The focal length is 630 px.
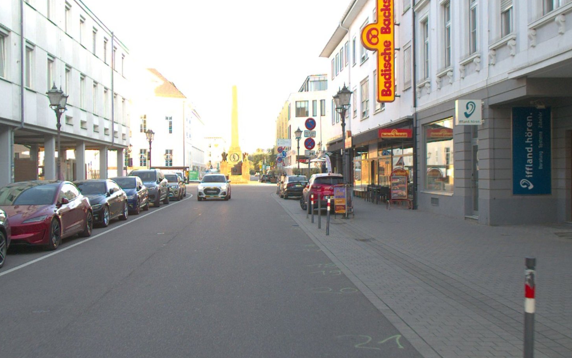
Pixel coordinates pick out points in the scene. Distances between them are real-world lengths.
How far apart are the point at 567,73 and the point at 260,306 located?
11.3 meters

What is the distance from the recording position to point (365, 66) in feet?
124

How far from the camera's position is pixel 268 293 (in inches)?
326

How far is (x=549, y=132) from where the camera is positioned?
60.4ft

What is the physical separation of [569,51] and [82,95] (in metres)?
32.6

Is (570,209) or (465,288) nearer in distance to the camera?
(465,288)

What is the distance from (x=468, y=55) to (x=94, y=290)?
15.5 meters

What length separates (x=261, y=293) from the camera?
8.24 m

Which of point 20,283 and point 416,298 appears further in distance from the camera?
point 20,283

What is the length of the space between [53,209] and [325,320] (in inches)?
344

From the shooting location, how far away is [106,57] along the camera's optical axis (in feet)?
151

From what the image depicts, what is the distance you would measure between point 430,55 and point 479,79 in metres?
5.31

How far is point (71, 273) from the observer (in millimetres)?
9924

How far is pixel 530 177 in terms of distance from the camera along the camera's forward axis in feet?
60.5

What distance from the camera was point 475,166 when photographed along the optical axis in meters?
20.2

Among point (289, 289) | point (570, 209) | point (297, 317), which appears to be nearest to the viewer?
point (297, 317)

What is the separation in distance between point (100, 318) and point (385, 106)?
26.9 metres

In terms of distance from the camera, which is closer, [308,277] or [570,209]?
[308,277]

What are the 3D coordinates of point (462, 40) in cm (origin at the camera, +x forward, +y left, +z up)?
(2057, -573, 426)

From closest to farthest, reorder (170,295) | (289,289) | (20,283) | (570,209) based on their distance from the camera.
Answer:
(170,295), (289,289), (20,283), (570,209)

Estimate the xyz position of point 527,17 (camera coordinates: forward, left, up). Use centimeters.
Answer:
(1582, -601, 383)

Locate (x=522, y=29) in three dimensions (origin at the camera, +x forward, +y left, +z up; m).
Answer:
(16.13, -5.99, 3.61)

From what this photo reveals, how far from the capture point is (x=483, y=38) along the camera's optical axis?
18.8 metres
